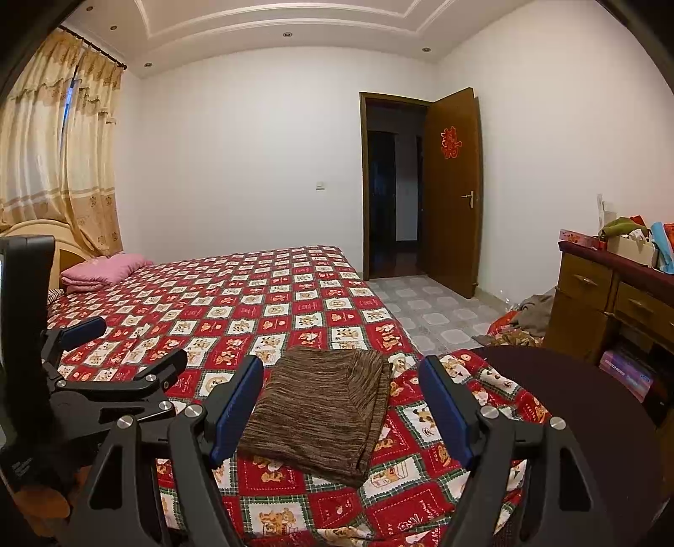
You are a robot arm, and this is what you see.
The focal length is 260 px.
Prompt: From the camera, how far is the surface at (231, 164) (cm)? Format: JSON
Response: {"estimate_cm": 209.3}

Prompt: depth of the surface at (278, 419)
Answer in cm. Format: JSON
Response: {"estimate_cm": 34.0}

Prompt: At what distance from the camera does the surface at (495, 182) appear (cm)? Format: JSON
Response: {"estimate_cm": 179.6}

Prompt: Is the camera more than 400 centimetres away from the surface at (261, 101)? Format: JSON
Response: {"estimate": false}

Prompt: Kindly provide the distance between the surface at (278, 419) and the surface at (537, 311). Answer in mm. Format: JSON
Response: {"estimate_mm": 1470}

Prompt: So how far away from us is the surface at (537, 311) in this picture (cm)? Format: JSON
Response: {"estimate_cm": 115.9}

